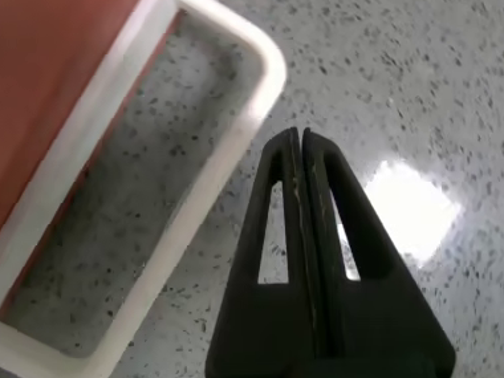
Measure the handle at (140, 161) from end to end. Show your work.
True size ≈ 14.7 cm
Edge pixels: (13, 372), (231, 11)
Apparent size = √((231 - 13)² + (372 - 11)²) = 422 px
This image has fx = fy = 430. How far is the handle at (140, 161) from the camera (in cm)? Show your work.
Distance from the camera = focal length · true size / apparent size = 430 · 14.7 / 422 = 15.0 cm
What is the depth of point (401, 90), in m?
0.202
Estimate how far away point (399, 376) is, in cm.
5.6
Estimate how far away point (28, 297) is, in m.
0.190
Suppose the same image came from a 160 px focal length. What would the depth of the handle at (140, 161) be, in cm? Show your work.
Distance from the camera = focal length · true size / apparent size = 160 · 14.7 / 422 = 5.6 cm
